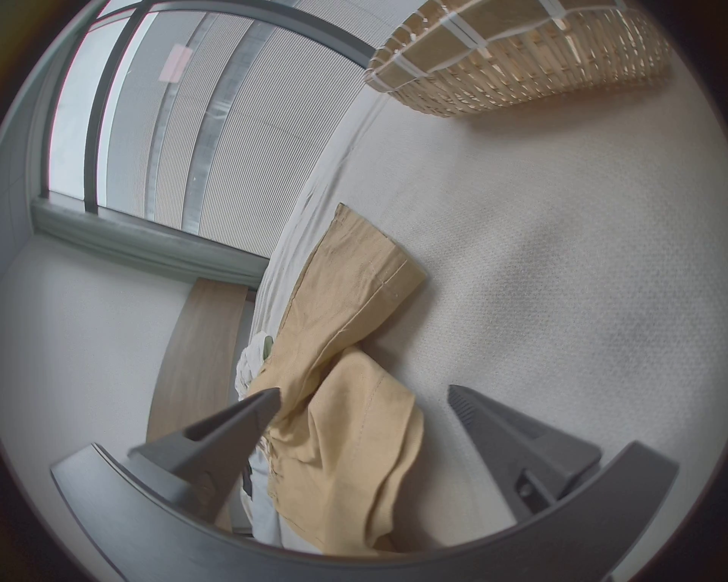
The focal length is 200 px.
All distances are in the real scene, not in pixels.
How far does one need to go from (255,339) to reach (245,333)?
0.750m

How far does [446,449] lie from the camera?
0.075 m

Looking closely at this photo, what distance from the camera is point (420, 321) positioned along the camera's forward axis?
111 millimetres

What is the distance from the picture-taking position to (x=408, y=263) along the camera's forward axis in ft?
0.338

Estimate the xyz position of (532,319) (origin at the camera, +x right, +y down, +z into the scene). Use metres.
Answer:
(0.065, 0.010, 0.061)

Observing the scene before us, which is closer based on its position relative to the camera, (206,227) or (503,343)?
(503,343)

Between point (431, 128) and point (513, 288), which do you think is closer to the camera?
point (513, 288)

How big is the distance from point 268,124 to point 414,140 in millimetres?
1093

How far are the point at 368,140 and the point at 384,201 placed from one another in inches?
7.36

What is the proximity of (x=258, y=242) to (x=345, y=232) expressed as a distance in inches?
48.19

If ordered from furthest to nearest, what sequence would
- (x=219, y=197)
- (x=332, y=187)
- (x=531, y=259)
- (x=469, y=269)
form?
(x=219, y=197) > (x=332, y=187) > (x=469, y=269) > (x=531, y=259)

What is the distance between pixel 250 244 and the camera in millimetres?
1213

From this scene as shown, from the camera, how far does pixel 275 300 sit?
57.9 cm

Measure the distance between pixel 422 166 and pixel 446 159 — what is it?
2.6 cm

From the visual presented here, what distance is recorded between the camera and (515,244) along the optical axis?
72 millimetres

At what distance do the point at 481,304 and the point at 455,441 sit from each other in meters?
0.066

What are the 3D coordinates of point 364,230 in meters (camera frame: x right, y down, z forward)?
(0.001, -0.060, 0.188)

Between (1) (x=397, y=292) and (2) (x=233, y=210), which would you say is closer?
(1) (x=397, y=292)

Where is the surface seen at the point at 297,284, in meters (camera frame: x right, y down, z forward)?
(-0.124, -0.014, 0.355)

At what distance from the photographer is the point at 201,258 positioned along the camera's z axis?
41.02 inches

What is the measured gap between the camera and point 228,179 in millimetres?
901

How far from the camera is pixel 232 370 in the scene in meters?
0.909

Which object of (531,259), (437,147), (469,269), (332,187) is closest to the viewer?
(531,259)
